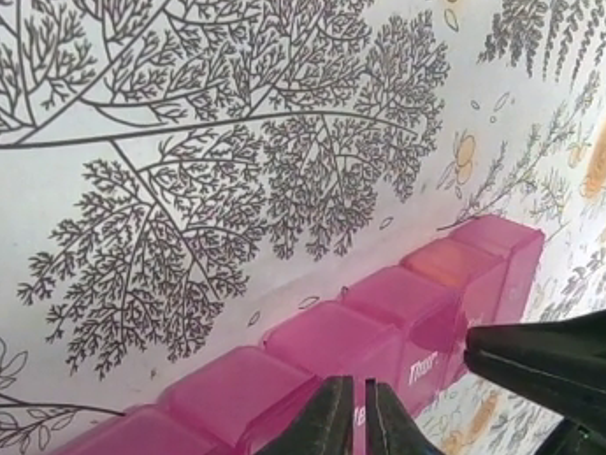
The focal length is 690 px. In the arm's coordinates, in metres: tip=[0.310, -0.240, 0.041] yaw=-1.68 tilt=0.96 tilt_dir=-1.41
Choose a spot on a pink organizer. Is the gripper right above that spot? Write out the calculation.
Pink organizer: at (245, 396)
Where the gripper would land: (298, 363)
Offset right in the image: about -0.020 m
Offset up in the image: about 0.008 m (measured in the arm's xy plane; from this camera angle, the point appears below the landing spot)
Image right, in the arm's axes = (cos(yaw), sin(yaw)) = (cos(-1.68), sin(-1.68)) = (-0.109, -0.994)
Image up, in the arm's axes = (-sin(yaw), cos(yaw)) = (0.994, -0.109)
Move = offset right * image right + offset up * image up = -0.020 * (-0.109, -0.994) + 0.008 * (0.994, -0.109) = (0.010, 0.019) m
Target = tip + move = (0.310, -0.240) + (0.010, 0.019) = (0.320, -0.221) m
Length of the move = sqrt(0.010^2 + 0.019^2) = 0.021 m
Lined up (within 0.02 m)? 0.021 >= 0.02, so no
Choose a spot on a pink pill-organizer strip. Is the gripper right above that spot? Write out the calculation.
Pink pill-organizer strip: at (397, 329)
Where the gripper would land: (298, 363)
Offset right in the image: about 0.023 m
Offset up in the image: about 0.000 m
Image right, in the arm's axes = (cos(yaw), sin(yaw)) = (cos(-1.68), sin(-1.68)) = (-0.109, -0.994)
Image up, in the arm's axes = (-sin(yaw), cos(yaw)) = (0.994, -0.109)
Move = offset right * image right + offset up * image up = 0.023 * (-0.109, -0.994) + 0.000 * (0.994, -0.109) = (-0.003, -0.023) m
Target = tip + move = (0.310, -0.240) + (-0.003, -0.023) = (0.307, -0.263) m
Length of the move = sqrt((-0.003)^2 + (-0.023)^2) = 0.023 m
Lined up (within 0.02 m)? 0.023 >= 0.02, so no
